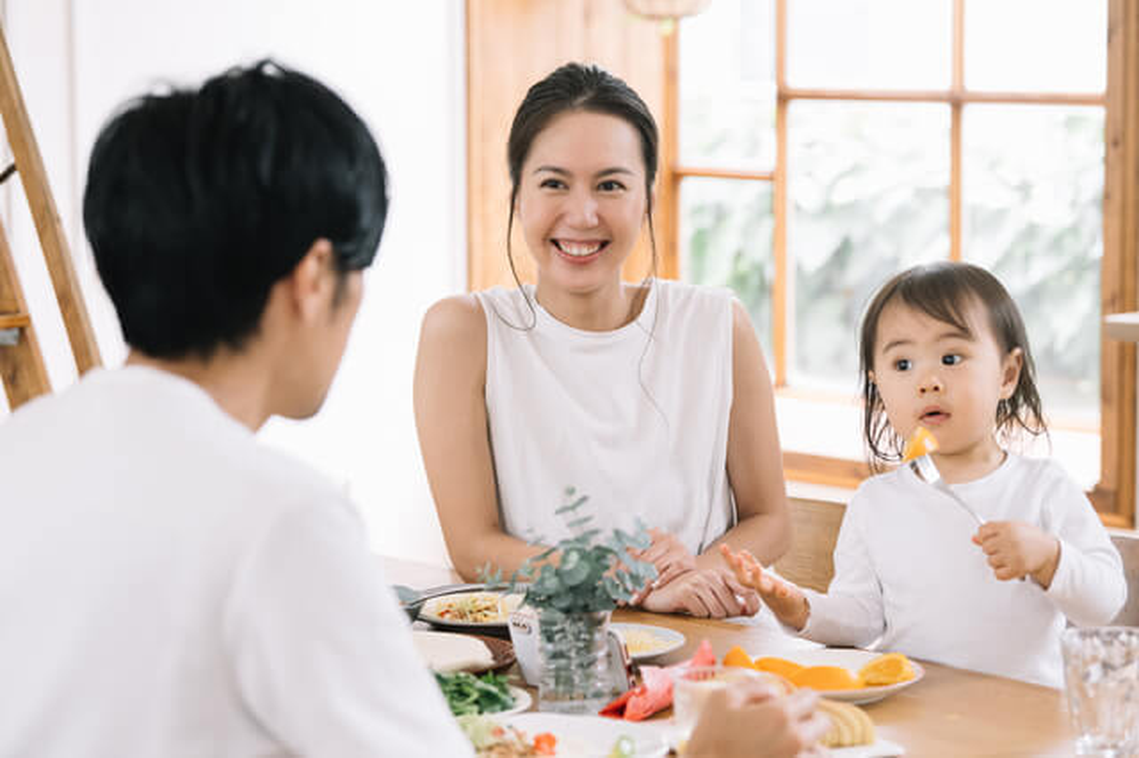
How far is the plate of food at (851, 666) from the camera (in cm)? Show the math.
Edge pixels: (780, 655), (924, 676)
Physical span ≈ 11.1 cm
Apparent span = √((924 − 780)² + (676 − 655)²) = 146 px
Focal length ≈ 2510 px
Distance = focal length × physical span ÷ apparent span = 2510 × 11.1 ÷ 146 = 190.8 cm
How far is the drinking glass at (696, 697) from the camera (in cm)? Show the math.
Edge pixels: (677, 732), (752, 669)
Physical span ≈ 6.9 cm
Apparent span = √((752 − 677)² + (732 − 669)²) = 98 px
Distance = focal length × physical span ÷ apparent span = 2510 × 6.9 ÷ 98 = 176.7 cm
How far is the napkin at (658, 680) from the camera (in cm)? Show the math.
Edge pixels: (625, 720), (705, 641)
Physical span ≈ 8.4 cm
Apparent span = √((705 − 625)² + (720 − 641)²) = 112 px
Distance = focal length × physical span ÷ apparent span = 2510 × 8.4 ÷ 112 = 188.2 cm
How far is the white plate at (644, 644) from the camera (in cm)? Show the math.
Edge pixels: (611, 630), (686, 639)
Physical span ≈ 6.1 cm
Apparent span = √((686 − 611)² + (639 − 630)²) = 76 px
Distance = focal length × physical span ÷ apparent span = 2510 × 6.1 ÷ 76 = 201.5 cm
